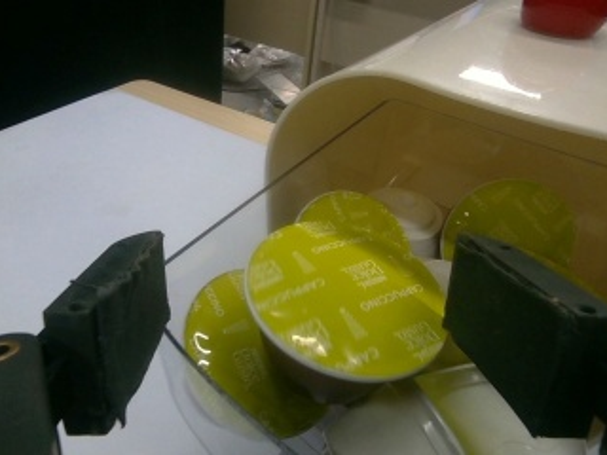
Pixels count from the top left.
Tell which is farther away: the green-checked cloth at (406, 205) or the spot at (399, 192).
Green-checked cloth not found.

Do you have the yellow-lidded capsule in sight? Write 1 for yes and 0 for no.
1

